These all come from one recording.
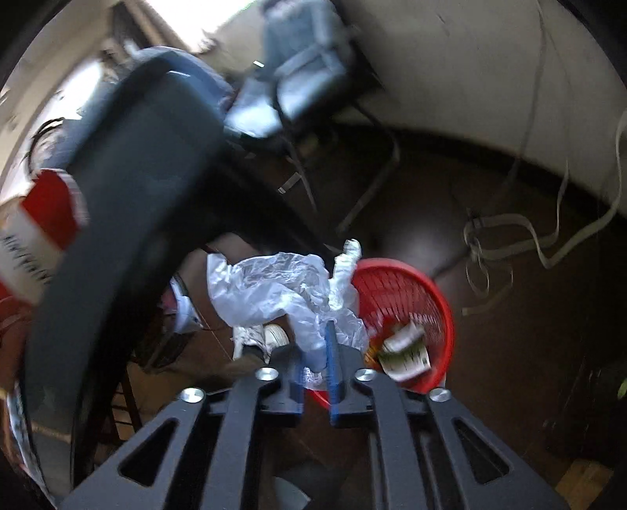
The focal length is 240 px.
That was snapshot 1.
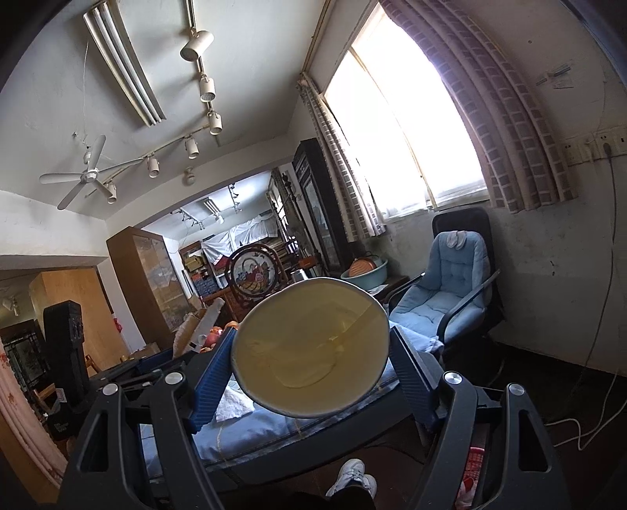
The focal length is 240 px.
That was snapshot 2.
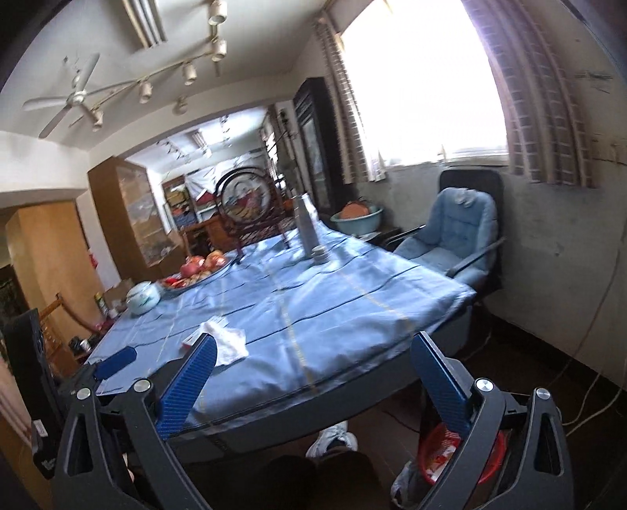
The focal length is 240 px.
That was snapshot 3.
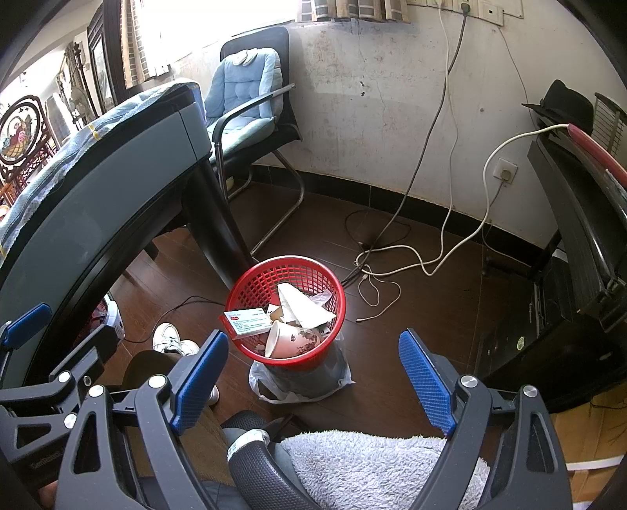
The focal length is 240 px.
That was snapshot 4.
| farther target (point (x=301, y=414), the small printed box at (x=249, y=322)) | Point (x=301, y=414). |
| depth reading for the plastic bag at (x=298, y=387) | 22.4 in. |
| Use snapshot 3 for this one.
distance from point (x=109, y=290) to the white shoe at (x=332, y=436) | 101.1 in. |
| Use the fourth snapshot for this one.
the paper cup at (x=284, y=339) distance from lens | 14.8 in. |
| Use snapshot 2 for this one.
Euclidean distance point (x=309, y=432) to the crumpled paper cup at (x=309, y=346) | 12.2 in. |
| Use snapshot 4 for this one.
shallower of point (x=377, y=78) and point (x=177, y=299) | Point (x=377, y=78). |
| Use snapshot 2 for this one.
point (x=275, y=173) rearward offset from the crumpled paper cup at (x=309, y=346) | 145.2 in. |
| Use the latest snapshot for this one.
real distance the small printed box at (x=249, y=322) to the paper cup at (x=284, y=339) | 2.7 in. |
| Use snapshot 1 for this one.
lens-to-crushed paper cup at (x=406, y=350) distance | 12.5 in. |
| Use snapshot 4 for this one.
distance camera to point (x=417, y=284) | 33.6 in. |
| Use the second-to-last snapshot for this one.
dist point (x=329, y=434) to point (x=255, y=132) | 213.9 in. |
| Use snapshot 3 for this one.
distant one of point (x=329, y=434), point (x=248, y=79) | Point (x=248, y=79). |
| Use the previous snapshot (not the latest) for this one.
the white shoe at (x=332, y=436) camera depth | 28.1 in. |
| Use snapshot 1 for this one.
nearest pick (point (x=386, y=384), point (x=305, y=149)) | Point (x=386, y=384). |
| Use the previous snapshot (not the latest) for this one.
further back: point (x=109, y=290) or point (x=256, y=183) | Point (x=109, y=290). |
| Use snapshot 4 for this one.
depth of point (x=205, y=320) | 33.7 in. |
